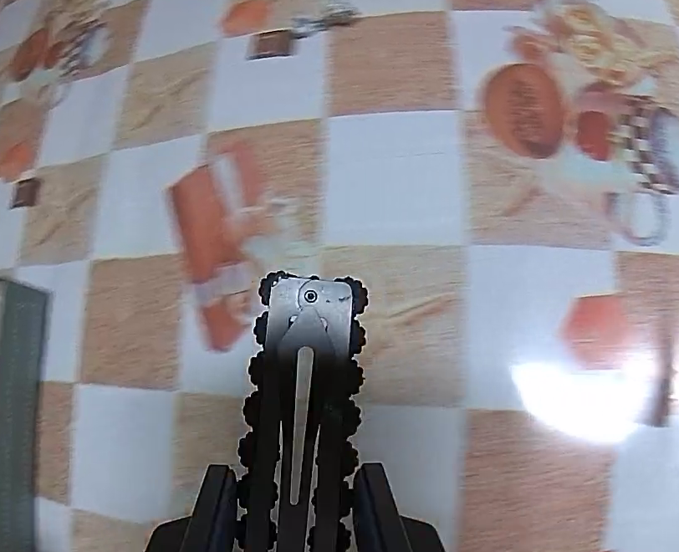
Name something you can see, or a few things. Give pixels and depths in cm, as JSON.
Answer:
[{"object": "black snap clip", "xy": [306, 426], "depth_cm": 11.6}, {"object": "tray", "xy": [17, 435], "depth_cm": 22.3}]

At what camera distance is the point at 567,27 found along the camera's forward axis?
22.7cm

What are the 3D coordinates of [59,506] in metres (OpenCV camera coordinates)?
(-0.149, 0.119, 0.224)

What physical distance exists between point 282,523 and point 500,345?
4.81 inches

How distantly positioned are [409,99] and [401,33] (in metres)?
0.044

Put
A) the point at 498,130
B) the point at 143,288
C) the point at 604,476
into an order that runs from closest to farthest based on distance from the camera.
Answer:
the point at 604,476 → the point at 498,130 → the point at 143,288

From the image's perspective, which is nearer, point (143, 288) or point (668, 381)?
point (668, 381)

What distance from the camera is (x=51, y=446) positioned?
23.4 cm

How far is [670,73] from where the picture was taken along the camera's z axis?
0.683 ft

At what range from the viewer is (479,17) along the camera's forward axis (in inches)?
9.42

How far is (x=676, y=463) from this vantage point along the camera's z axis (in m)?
0.167

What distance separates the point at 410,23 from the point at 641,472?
0.775 ft

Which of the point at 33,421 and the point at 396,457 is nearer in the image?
the point at 396,457

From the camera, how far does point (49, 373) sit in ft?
0.805

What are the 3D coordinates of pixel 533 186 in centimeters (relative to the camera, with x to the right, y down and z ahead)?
(8.4, -4.1, 21.1)

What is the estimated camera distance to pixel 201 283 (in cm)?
23.6

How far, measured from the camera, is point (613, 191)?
7.95 inches

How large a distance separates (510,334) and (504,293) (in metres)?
0.017
